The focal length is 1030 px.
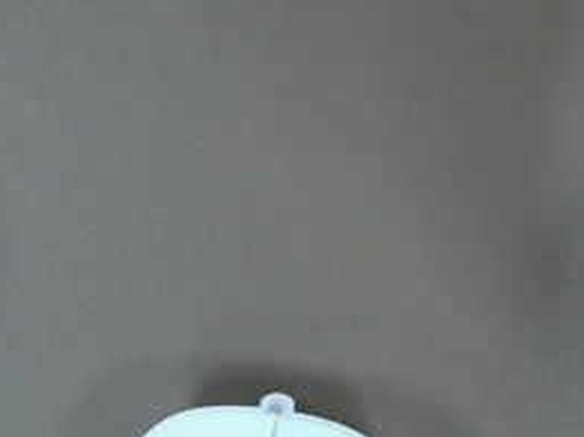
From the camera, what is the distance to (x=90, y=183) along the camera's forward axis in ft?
0.623

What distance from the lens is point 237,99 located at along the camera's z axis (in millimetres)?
177

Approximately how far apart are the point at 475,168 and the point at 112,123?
6.3 centimetres

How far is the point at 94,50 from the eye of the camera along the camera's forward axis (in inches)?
7.01

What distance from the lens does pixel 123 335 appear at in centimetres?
20.4

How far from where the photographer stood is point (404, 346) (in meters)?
0.194

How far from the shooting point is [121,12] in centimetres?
17.4

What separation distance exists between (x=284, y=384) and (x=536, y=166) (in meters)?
0.066

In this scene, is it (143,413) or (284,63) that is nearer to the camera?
(284,63)

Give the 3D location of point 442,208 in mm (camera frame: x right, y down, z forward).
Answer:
(26, -2, 179)

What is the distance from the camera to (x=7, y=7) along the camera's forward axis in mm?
178

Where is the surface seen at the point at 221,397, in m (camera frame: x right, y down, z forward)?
(-0.013, 0.034, 0.206)

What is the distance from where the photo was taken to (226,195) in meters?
0.186

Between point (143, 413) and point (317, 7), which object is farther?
point (143, 413)

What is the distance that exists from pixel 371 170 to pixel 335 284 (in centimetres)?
2.4

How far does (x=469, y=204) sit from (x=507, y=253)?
0.039 ft

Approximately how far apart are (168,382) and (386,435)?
0.043 meters

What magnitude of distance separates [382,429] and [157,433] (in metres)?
0.042

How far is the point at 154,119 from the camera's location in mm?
182

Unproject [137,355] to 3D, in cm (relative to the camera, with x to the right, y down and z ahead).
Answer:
(-2.9, 2.6, 20.5)
